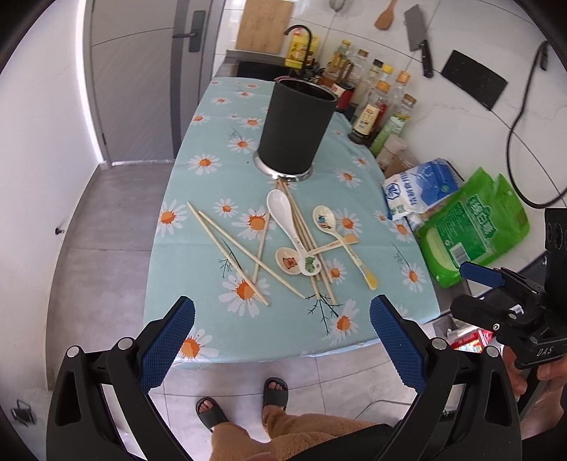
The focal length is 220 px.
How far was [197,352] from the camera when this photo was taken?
0.678ft

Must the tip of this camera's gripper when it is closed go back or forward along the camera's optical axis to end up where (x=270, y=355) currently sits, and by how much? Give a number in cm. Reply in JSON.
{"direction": "forward", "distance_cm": 9.6}

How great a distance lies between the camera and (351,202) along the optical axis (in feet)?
1.330

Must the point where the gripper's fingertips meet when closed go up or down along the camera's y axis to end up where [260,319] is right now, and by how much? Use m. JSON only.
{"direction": "down", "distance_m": 0.064}

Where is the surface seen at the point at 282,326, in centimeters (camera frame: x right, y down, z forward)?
(-0.3, 10.7, 25.0)

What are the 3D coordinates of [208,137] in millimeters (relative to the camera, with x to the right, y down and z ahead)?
(-162, -214, 414)

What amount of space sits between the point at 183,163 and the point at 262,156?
148mm

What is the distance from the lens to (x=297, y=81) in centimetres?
32.0

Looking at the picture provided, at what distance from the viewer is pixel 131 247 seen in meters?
1.103

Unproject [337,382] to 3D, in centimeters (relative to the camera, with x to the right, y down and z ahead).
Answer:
(29.4, 80.8, 100.5)

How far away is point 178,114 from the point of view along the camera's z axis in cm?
118.6

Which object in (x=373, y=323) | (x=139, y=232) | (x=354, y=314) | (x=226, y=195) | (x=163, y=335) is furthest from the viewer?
(x=139, y=232)

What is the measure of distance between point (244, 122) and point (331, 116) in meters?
0.254

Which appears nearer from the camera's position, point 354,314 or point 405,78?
point 354,314

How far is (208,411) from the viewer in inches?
28.74

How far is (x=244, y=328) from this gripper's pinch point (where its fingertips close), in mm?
137

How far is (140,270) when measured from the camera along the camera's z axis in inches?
41.40

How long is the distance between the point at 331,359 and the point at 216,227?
1105mm

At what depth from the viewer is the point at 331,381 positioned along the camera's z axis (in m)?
1.002

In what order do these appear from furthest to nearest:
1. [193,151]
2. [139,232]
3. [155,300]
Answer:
[139,232]
[193,151]
[155,300]

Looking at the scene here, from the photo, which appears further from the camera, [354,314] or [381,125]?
[381,125]

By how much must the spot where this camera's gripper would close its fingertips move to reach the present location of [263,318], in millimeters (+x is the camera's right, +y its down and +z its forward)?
(-26, 63, 119)

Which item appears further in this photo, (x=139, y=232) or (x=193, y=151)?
(x=139, y=232)

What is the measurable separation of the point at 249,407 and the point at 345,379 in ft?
1.820

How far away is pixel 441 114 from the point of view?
35.5cm

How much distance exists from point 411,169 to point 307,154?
0.245 metres

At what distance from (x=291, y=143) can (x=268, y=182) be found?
0.082 meters
